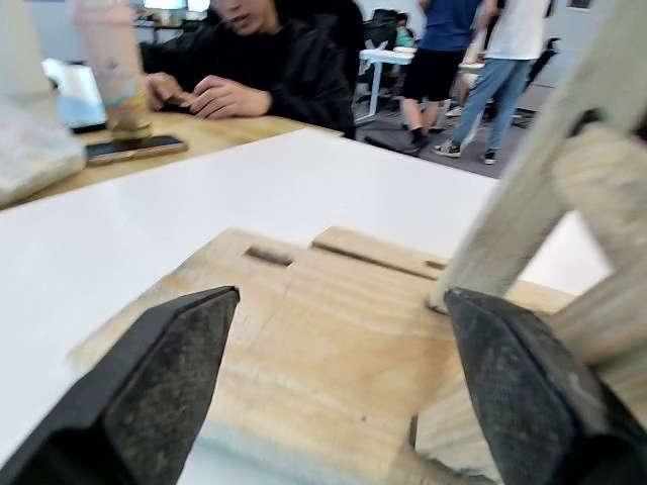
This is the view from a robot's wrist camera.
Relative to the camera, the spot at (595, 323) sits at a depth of 7.3 centimetres.
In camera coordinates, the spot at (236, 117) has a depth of 69.7 centimetres.
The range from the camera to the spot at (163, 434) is 6.1 centimetres.
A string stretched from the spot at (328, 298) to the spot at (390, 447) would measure 9.4 centimetres.
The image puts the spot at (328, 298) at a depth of 20.1 centimetres.
